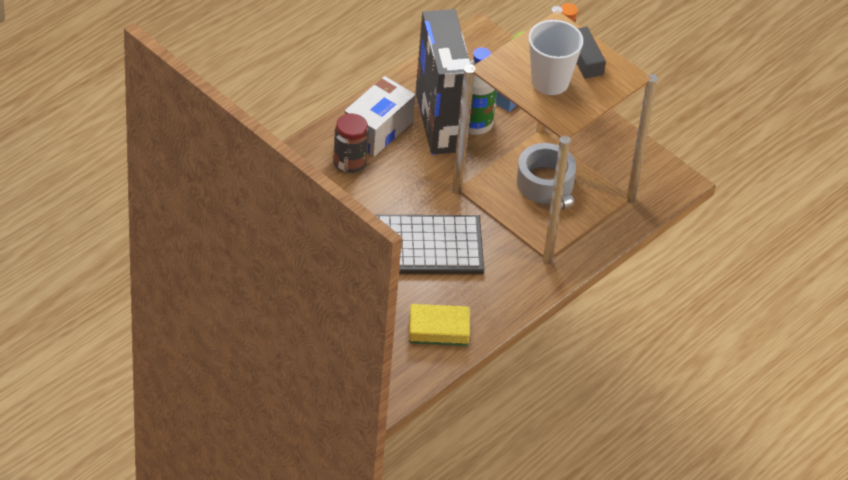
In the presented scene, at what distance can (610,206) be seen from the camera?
491.4 cm

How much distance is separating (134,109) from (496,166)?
2.421 feet

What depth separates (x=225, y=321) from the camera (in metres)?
4.706

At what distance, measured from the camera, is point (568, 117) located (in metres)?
4.633

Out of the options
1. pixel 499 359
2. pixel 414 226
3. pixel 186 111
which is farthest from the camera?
pixel 499 359

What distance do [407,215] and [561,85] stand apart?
39.7 centimetres

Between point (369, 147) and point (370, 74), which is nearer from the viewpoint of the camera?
point (369, 147)

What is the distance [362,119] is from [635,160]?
0.487 meters

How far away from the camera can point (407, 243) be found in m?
4.810

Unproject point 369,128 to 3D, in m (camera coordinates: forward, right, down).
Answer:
(4.922, -0.097, -0.198)

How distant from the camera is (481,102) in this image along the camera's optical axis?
495.8 cm

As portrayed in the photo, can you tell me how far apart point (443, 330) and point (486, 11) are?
1.847 metres

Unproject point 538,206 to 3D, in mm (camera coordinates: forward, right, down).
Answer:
(4904, 203, -59)

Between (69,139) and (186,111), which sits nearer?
(186,111)

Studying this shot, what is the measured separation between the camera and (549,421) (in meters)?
5.595

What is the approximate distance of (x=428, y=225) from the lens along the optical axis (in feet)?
15.884

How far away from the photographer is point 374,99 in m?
4.961
